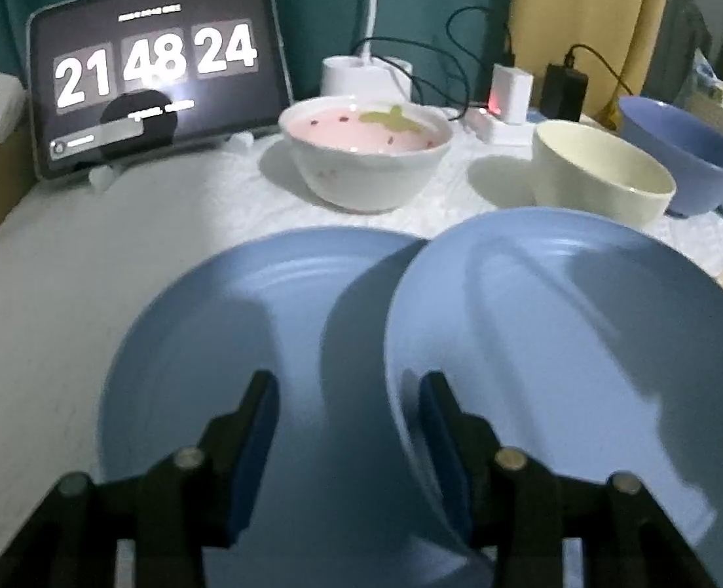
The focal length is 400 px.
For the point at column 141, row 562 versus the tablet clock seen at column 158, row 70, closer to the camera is the point at column 141, row 562.
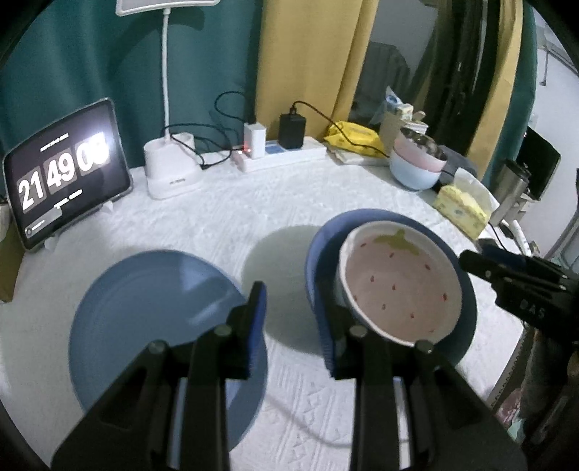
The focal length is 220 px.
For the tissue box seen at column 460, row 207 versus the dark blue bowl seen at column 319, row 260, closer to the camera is the dark blue bowl.
